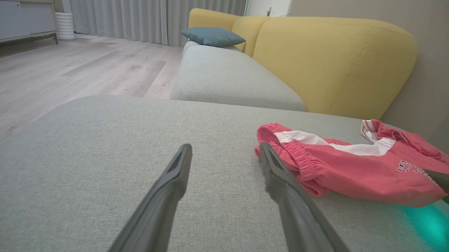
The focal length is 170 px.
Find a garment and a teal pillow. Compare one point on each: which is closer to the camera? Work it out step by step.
Garment: at (374, 172), depth ≈ 22.8 cm
Teal pillow: at (217, 37), depth ≈ 157.8 cm
Comparison: 22.8 < 157.8
Closer to the camera: garment
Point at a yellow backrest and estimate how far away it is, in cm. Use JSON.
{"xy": [342, 58], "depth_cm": 61.9}
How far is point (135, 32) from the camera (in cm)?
318.7
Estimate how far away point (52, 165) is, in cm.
22.0
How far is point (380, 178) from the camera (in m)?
0.22
